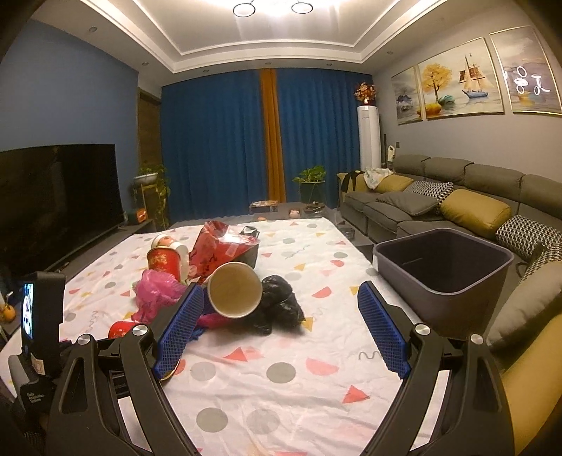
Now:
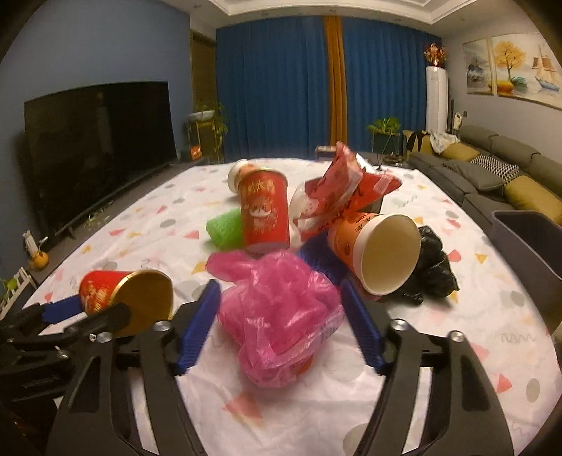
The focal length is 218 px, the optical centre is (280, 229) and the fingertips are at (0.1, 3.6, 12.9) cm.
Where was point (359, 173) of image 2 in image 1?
[215, 245]
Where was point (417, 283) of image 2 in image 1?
[266, 318]
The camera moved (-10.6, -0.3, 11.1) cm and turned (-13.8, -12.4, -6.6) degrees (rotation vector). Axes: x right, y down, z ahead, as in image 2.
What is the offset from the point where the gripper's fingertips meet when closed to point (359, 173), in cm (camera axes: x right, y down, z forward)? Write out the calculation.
Same point in image 1: (215, 245)
Lens distortion: too large to triangulate
Depth ≈ 21.3 cm
Right of the camera ≈ 8.4 cm
Down from the camera ≈ -5.9 cm
Offset = (right, down, depth) − fingertips = (8.4, -5.9, 21.3) − (0.1, 3.6, 12.9) = (8.3, -9.5, 8.4) cm
Is that point where the fingertips would close? no
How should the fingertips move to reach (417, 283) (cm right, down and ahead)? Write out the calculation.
Same point in image 1: (266, 318)
Lens distortion: too large to triangulate
Depth ≈ 18.5 cm
Right of the camera ≈ 14.0 cm
Down from the camera ≈ 5.6 cm
Offset = (right, down, depth) − fingertips = (14.0, 5.6, 18.5) − (0.1, 3.6, 12.9) = (13.9, 2.0, 5.6) cm
Is that point where the fingertips would close? no
